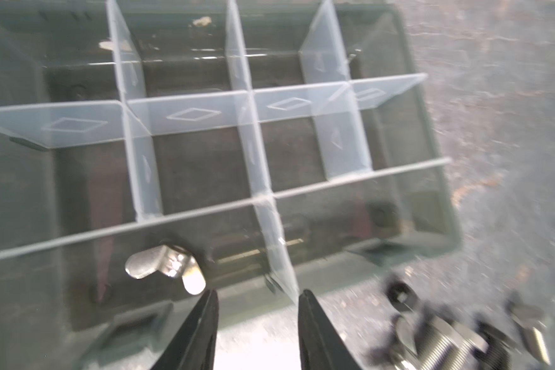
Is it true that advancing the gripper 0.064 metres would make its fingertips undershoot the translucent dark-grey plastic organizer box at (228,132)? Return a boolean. true
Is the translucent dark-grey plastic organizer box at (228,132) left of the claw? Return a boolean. true
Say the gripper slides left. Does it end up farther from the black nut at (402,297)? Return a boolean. true
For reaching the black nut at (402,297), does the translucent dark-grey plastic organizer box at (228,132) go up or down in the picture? down
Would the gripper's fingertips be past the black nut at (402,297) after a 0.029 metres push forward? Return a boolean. false
